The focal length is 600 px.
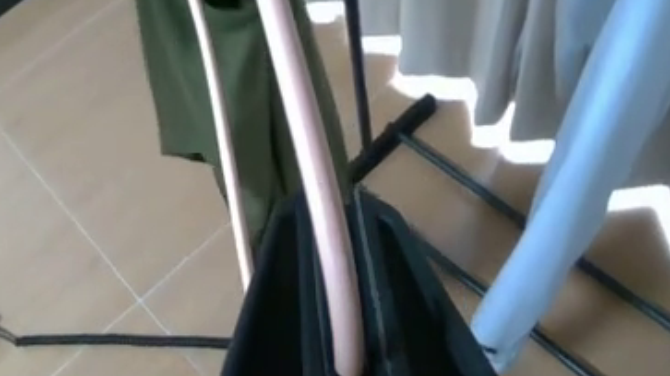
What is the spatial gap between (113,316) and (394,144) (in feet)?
2.216

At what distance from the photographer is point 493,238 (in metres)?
1.136

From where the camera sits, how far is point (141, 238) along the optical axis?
1269 mm

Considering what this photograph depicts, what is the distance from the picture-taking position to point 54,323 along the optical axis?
119.3 centimetres

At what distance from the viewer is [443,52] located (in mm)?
1233

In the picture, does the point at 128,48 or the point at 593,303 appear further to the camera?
the point at 128,48

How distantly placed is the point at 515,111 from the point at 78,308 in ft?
3.164

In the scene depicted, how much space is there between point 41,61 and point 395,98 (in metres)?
0.990

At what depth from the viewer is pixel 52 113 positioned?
151.0 cm

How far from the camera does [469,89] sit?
1.282m

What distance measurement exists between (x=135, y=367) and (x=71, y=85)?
81.2cm

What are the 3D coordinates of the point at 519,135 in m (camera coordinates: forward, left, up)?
(1.222, -0.360, 0.101)

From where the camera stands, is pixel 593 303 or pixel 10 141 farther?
pixel 10 141

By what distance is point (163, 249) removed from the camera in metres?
1.246

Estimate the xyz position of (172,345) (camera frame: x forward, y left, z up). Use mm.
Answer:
(1117, 312, -303)

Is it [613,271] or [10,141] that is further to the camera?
[10,141]

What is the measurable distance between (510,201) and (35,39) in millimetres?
1349

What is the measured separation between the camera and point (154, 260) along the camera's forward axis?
1235mm

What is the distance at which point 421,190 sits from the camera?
121.2cm

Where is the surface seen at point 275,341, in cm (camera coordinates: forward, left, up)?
(9.4, 0.9, -2.5)

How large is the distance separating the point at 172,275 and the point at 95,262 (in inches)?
7.48
